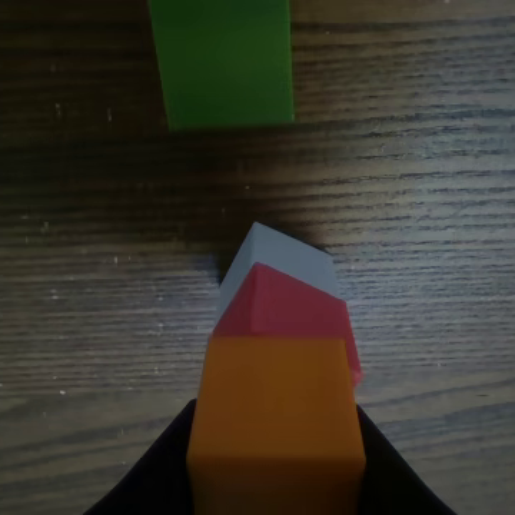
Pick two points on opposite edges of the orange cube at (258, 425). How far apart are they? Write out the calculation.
Actual span ≈ 2.6 cm
Edges: (193, 425), (358, 425)
Span in pixels = 358 - 193 = 165 px
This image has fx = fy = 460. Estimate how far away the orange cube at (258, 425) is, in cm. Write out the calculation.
Distance = focal length × actual span / span in pixels = 460 × 2.6 / 165 = 7.2 cm
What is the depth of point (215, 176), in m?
0.129
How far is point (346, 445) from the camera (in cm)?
7.1
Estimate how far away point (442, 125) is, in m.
0.122
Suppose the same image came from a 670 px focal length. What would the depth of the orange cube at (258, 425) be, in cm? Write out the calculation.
Distance = focal length × actual span / span in pixels = 670 × 2.6 / 165 = 10.6 cm
